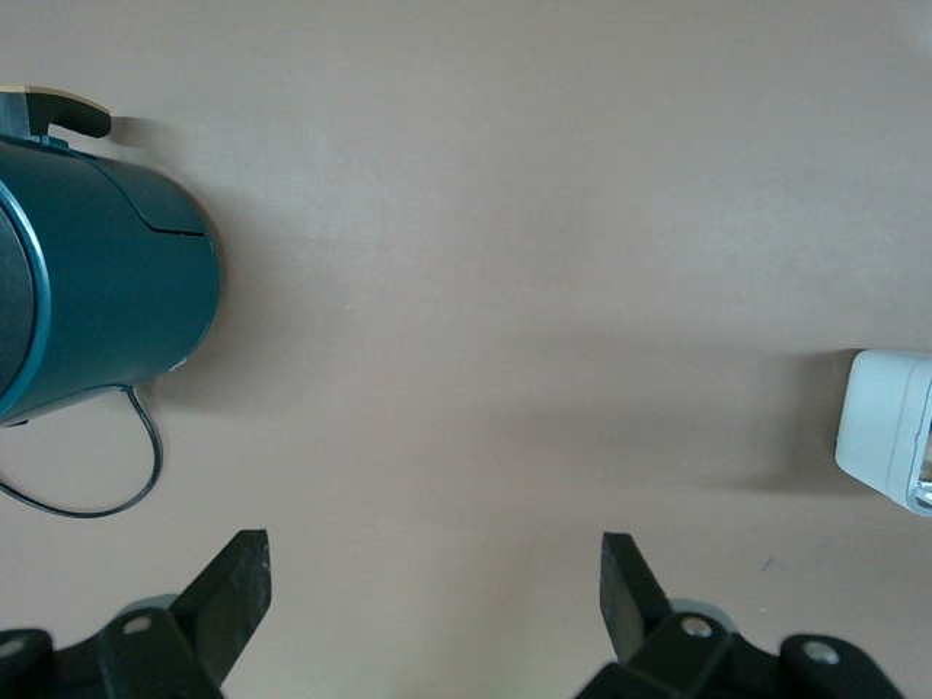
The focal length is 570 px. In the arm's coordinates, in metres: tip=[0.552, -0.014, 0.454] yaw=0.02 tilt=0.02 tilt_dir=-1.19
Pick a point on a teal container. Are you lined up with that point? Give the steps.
Teal container: at (108, 255)
Spot straight below the gripper: (458, 366)
Error right in the image ≈ -0.260 m
Error up in the image ≈ 0.114 m
Image right, in the arm's axes = (cos(yaw), sin(yaw)) = (cos(0.02), sin(0.02)) = (1.000, 0.020)
Image up, in the arm's axes = (-sin(yaw), cos(yaw)) = (-0.020, 1.000)
Move = error right × image right + error up × image up = -0.260 × (1.000, 0.020) + 0.114 × (-0.020, 1.000) = (-0.262, 0.109) m
Target = tip + move = (0.552, -0.014) + (-0.262, 0.109) = (0.290, 0.095) m
Length of the move = √((-0.262)² + 0.109²) = 0.284 m
Lined up (within 0.02 m)? 0.284 ≥ 0.02, so no
